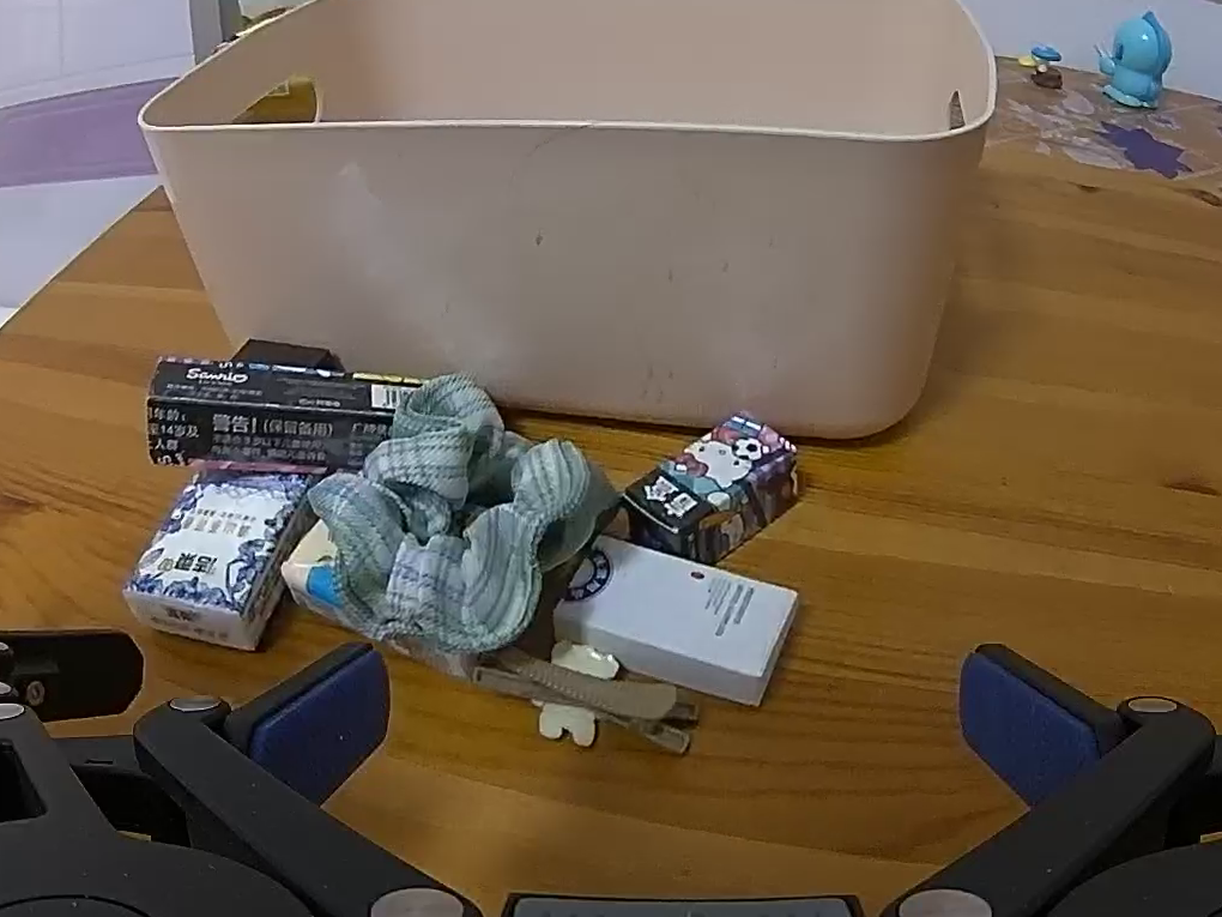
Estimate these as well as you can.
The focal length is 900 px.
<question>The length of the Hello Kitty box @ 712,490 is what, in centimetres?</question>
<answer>5.4 cm.</answer>
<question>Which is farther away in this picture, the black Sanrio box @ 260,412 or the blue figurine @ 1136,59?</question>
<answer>The blue figurine.</answer>
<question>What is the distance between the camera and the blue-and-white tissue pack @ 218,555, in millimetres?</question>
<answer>241 mm.</answer>
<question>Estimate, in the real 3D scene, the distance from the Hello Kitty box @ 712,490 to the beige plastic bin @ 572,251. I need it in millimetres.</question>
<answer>79 mm.</answer>
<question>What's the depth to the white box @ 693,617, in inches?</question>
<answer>9.2 in.</answer>
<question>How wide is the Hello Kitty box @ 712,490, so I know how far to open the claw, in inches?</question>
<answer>1.3 in.</answer>
